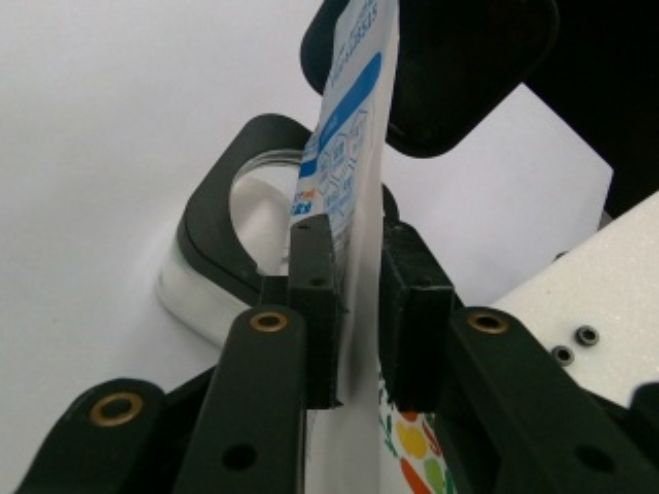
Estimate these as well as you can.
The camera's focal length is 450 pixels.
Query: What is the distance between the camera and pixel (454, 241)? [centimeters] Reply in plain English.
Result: 31.6 centimeters, roughly.
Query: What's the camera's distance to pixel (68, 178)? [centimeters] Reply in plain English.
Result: About 21.1 centimeters.
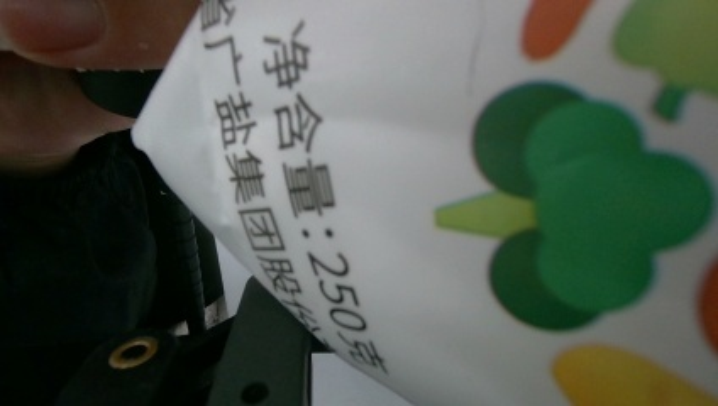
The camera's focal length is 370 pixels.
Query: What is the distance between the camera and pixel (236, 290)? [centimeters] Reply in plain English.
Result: 31.1 centimeters, roughly.
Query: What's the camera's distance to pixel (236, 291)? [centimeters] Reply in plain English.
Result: About 31.1 centimeters.
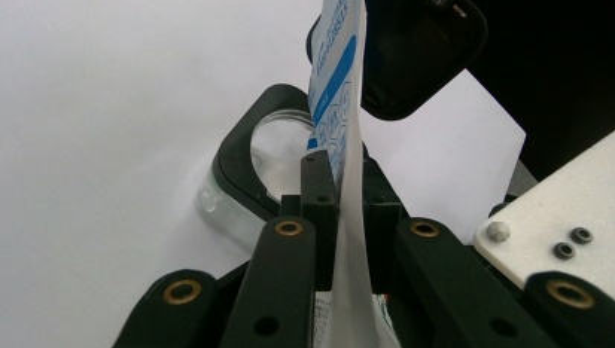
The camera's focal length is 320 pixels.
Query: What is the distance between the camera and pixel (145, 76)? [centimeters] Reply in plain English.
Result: 23.5 centimeters, roughly.
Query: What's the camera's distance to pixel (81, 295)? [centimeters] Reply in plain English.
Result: About 17.4 centimeters.
